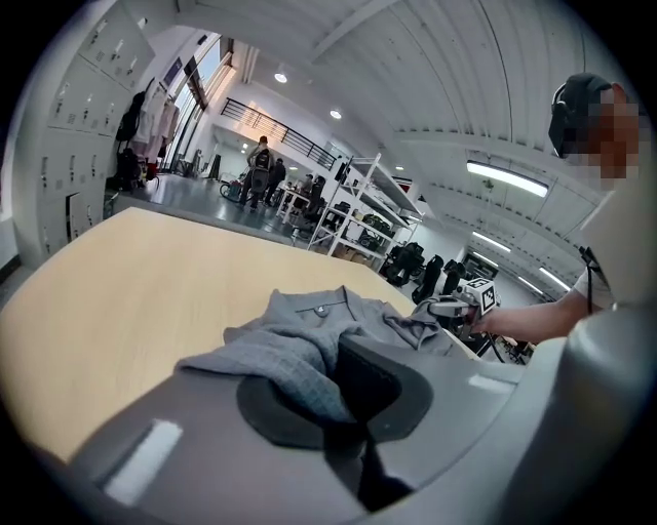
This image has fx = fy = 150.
(1) If I'm looking through this camera, how far away is pixel (380, 305)?
Solution: around 394 millimetres
(2) Judge whether pixel (187, 258) lies more than 500 millimetres away from the camera.
Solution: no
(3) How far is pixel (220, 333) from me, looking through this camera?
Solution: around 155 millimetres
(4) Does pixel (352, 244) sit beyond the 1000 millimetres mark from the camera?
Solution: yes
